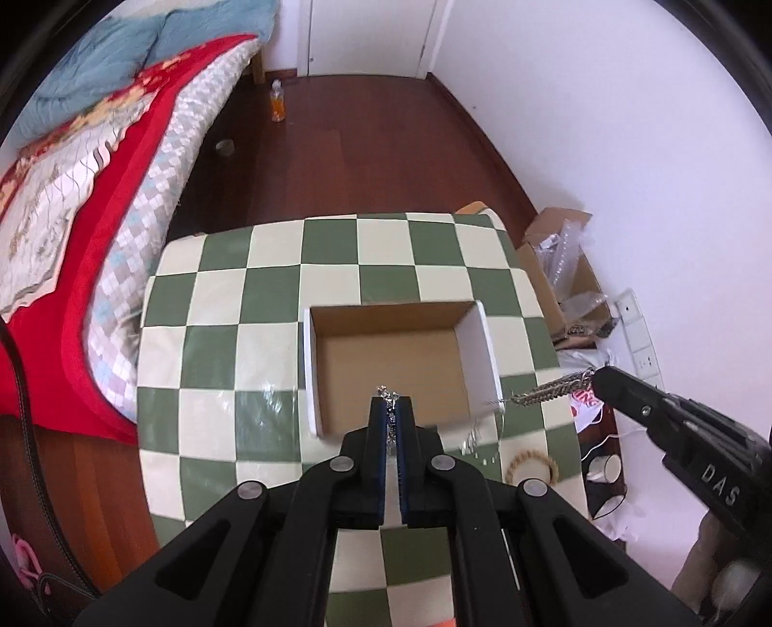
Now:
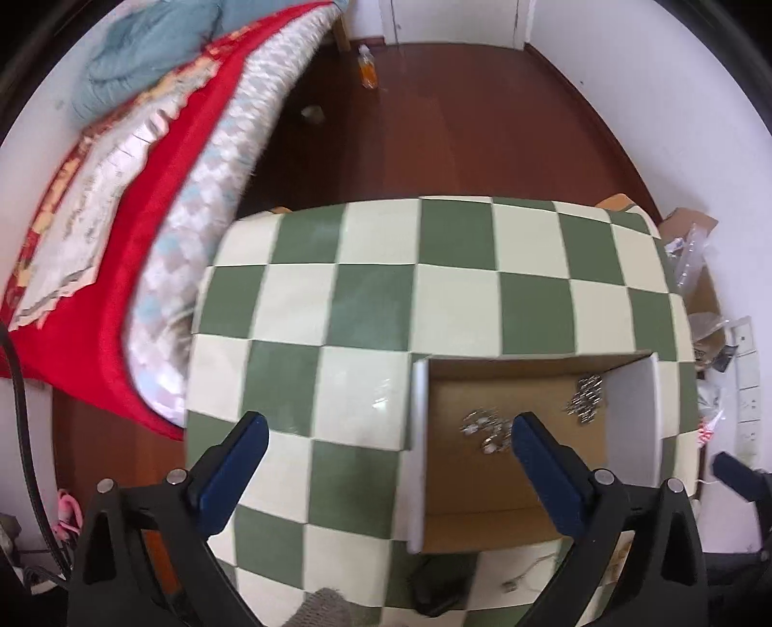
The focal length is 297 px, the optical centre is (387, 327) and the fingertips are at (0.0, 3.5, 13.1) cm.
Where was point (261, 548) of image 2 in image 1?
[204, 493]
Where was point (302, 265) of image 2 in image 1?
[222, 271]
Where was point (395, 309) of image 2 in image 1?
[287, 295]
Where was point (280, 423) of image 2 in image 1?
[211, 384]
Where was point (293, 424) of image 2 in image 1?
[221, 383]
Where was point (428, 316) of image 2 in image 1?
[311, 298]
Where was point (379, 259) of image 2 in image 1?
[276, 263]
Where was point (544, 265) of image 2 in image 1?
[395, 257]
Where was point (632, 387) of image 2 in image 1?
[470, 331]
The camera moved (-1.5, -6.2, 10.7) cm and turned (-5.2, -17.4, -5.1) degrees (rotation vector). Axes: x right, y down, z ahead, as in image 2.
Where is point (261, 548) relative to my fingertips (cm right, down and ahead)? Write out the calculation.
Same point in image 1: (204, 493)
Lens distortion: too large to triangulate
Depth by eye ~ 19.9 cm
Right of the camera ~ -11.7 cm
Down from the camera ~ 20.4 cm
From the fingertips = (right, down, depth) - fingertips = (-11.7, 20.4, 19.9) - (0.0, 3.5, 13.1) = (-11.7, 16.9, 6.8) cm
Is that point where the fingertips would close? no
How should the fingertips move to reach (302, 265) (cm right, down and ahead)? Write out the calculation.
Same point in image 1: (222, 271)
Lens distortion: too large to triangulate
Depth by eye ~ 27.5 cm
Right of the camera ~ -8.3 cm
Down from the camera ~ -6.0 cm
From the fingertips = (right, down, depth) - fingertips = (-8.3, -6.0, 27.5) - (0.0, 3.5, 13.1) = (-8.3, -9.5, 14.4) cm
Is that point where the fingertips would close? no
